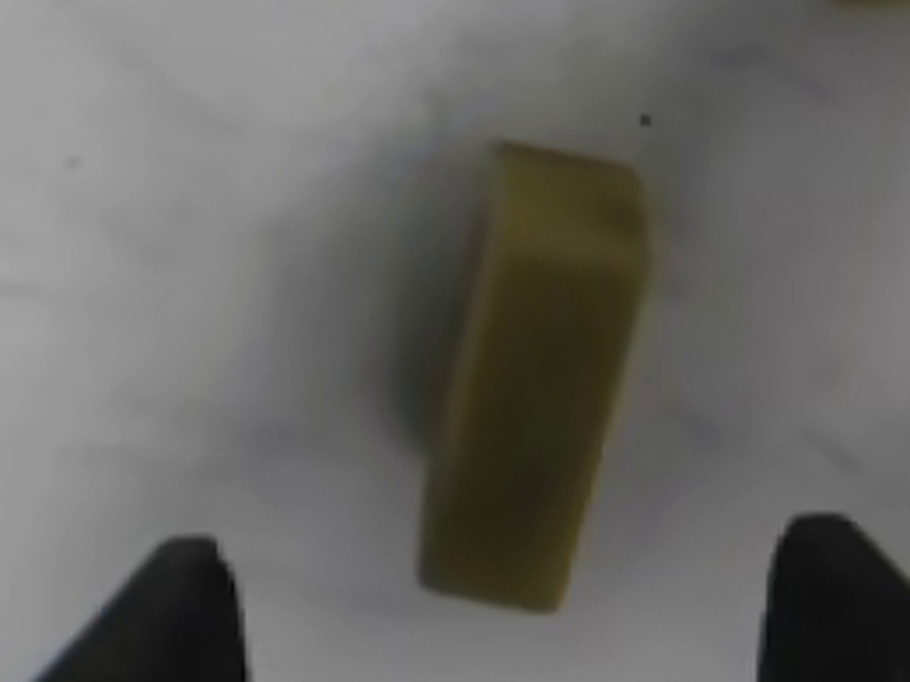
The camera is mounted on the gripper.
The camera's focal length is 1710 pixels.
The small olive-tan eraser appears at a camera distance of 132 mm.
The small olive-tan eraser measures 13 mm across.
End to end, the small olive-tan eraser spans about 38 mm.
